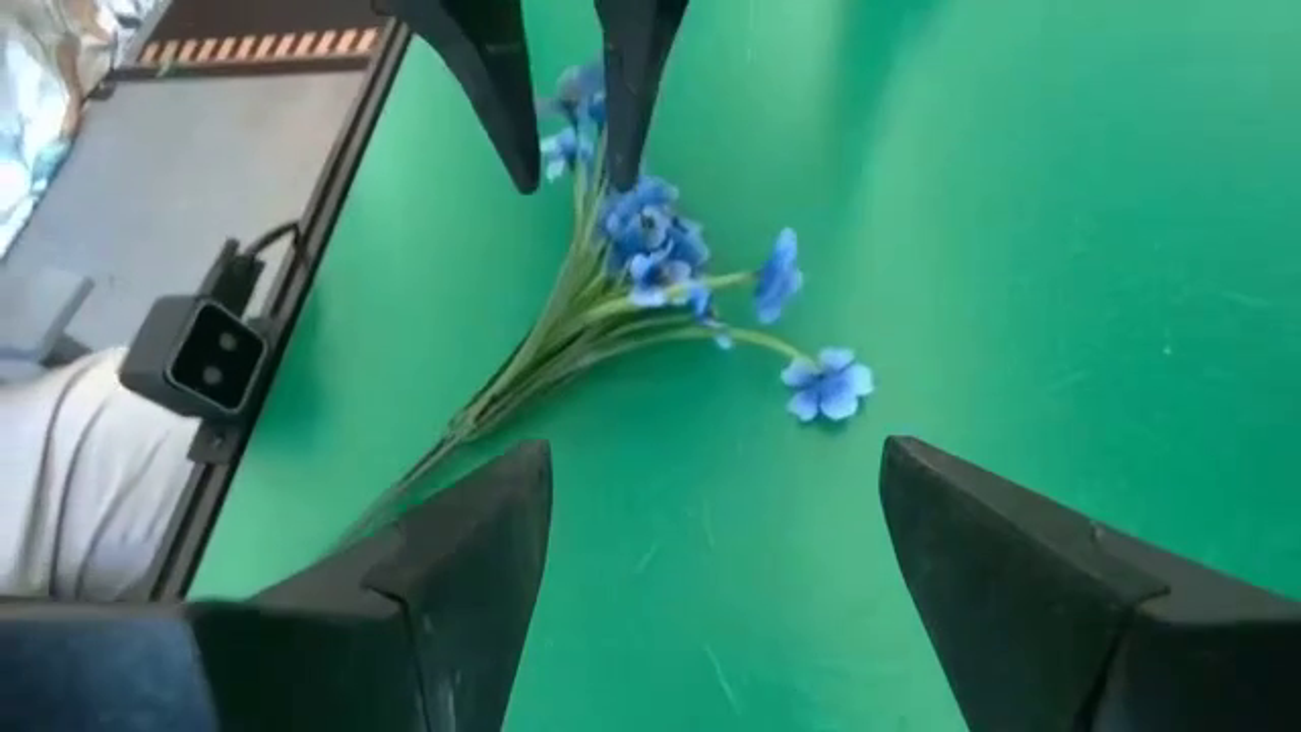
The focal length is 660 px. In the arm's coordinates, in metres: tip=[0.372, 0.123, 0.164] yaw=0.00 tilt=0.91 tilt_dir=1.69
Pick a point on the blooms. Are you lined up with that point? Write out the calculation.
Blooms: at (649, 220)
Going straight down, the gripper lands at: (740, 631)
Gap right in the picture ~ -0.028 m
Gap up in the picture ~ 0.169 m
Picture right, in the arm's axes = (cos(yaw), sin(yaw)) = (cos(0.00), sin(0.00)) = (1.000, 0.000)
Picture up, in the arm's axes = (-sin(yaw), cos(yaw)) = (0.000, 1.000)
Move = gap right * picture right + gap up * picture up = -0.028 * (1.000, 0.000) + 0.169 * (0.000, 1.000) = (-0.028, 0.169) m
New position = tip + move = (0.372, 0.123) + (-0.028, 0.169) = (0.344, 0.292) m
Distance to move = sqrt((-0.028)**2 + 0.169**2) = 0.171 m
Lined up (within 0.02 m)? 0.171 >= 0.02, so no
